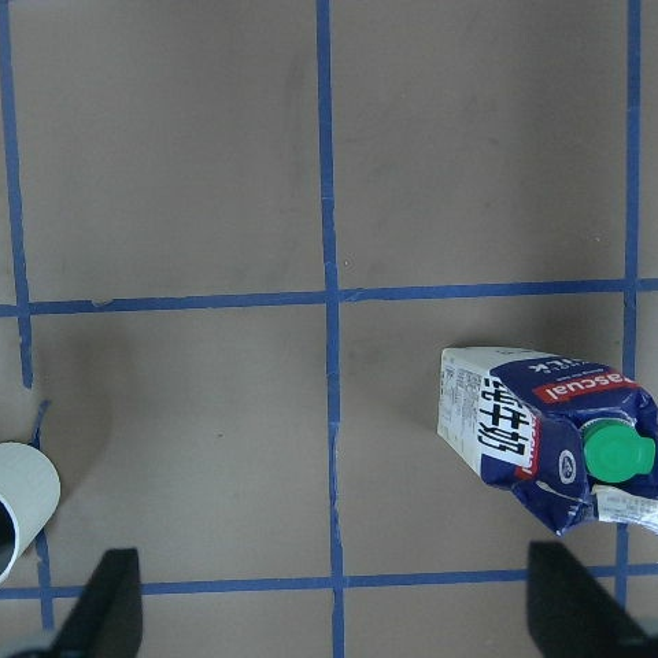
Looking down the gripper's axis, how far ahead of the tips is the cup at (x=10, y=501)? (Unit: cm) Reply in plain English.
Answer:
In the pointing direction, the distance still to close between the jaws and the cup at (x=10, y=501) is 26.6 centimetres.
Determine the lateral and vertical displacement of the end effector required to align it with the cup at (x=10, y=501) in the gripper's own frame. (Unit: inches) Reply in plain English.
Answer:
To line the gripper up with the cup at (x=10, y=501) in its own frame, it should move 7.8 inches to the left and 3.3 inches down.
